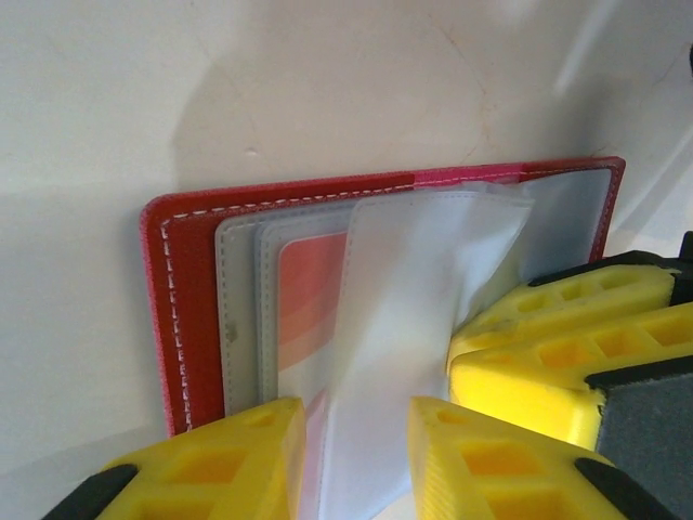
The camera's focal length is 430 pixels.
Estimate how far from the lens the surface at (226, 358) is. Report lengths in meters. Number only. 0.083
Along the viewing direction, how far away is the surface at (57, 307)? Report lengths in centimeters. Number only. 6.8
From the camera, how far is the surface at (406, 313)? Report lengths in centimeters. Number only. 10.8
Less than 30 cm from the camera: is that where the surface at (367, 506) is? Yes
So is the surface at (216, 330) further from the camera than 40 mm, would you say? Yes
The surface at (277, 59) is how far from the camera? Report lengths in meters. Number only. 0.073
